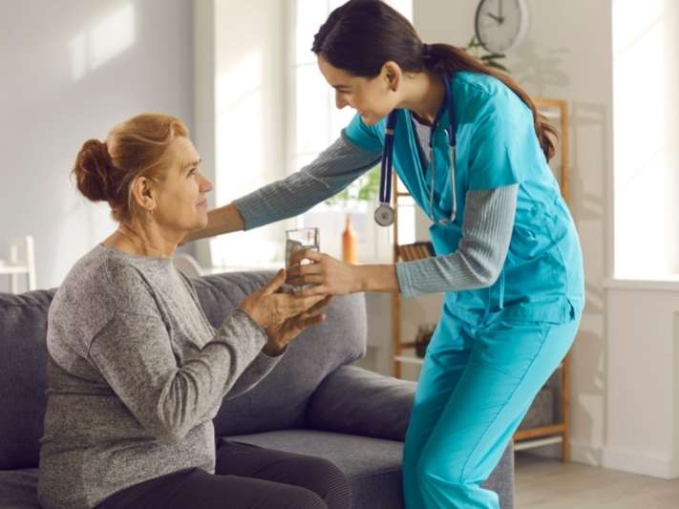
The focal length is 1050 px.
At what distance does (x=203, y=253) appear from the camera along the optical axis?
6000 millimetres

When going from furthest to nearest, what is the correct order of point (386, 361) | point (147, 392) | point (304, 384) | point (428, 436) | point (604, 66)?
point (386, 361) > point (604, 66) > point (304, 384) > point (428, 436) > point (147, 392)

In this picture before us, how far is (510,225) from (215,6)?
4.31m

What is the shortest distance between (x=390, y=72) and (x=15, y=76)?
13.0ft

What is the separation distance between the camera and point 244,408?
2654mm

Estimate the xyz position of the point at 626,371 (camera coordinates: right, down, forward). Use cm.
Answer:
(110, 45, 404)

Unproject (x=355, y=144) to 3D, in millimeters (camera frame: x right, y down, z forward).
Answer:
(36, -242, 2327)

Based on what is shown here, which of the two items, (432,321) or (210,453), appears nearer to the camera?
(210,453)

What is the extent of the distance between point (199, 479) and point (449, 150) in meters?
0.77

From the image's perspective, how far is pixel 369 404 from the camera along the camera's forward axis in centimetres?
266

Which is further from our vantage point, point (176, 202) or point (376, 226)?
point (376, 226)

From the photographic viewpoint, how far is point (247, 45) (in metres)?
5.98

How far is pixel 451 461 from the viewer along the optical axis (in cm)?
194

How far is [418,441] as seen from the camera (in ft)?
6.84

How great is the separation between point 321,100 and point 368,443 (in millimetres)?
3527

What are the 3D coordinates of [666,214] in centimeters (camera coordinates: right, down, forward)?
(130, -16, 419)

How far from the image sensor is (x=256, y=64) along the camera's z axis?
19.7 feet

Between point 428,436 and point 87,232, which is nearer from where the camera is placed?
point 428,436

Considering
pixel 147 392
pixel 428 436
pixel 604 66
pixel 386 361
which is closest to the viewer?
pixel 147 392

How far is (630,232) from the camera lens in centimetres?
411

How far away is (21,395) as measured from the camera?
2.26 metres

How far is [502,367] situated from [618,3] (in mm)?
2487

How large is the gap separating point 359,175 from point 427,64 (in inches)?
18.3
